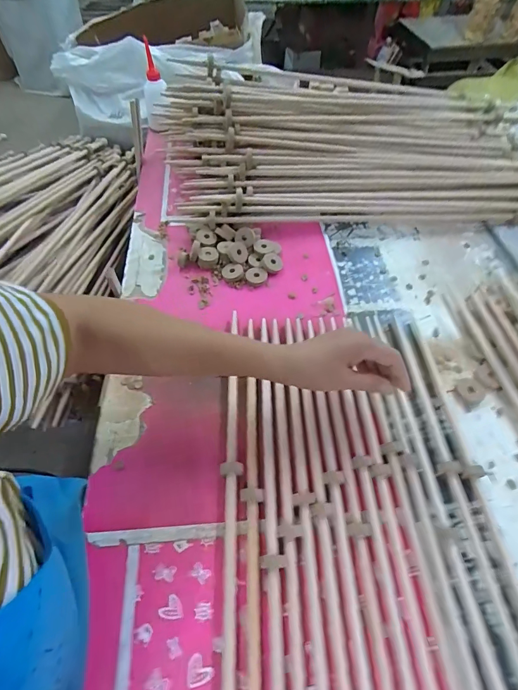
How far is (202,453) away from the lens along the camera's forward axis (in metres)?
0.45

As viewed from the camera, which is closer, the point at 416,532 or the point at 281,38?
the point at 416,532

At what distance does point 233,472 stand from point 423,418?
25.2 centimetres

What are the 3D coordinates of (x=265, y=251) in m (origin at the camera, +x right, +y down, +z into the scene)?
(0.009, -0.158, 0.613)

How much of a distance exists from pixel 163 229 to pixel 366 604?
2.029 ft

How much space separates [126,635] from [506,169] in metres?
0.92

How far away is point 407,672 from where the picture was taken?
341mm

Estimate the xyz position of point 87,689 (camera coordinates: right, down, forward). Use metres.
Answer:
(-0.149, 0.298, 0.321)

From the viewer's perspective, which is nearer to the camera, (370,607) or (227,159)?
(370,607)

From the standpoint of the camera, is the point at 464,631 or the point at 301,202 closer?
the point at 464,631

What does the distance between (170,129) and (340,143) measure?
1.175 ft

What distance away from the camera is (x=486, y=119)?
29.42 inches

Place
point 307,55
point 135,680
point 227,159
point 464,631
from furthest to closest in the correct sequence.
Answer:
point 307,55, point 227,159, point 464,631, point 135,680

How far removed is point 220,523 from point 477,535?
0.898 ft

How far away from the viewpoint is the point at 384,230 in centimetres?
67.8

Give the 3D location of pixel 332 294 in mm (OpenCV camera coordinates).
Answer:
(115, -81, 586)

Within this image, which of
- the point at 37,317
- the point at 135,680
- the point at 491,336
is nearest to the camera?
the point at 37,317

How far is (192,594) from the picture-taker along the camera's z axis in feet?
1.19

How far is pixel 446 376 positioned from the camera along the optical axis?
0.51 m

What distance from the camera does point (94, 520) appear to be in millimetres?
393

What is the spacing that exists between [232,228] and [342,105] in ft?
1.22

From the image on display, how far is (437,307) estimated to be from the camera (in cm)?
58.4

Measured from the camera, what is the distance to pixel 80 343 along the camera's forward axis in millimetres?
342
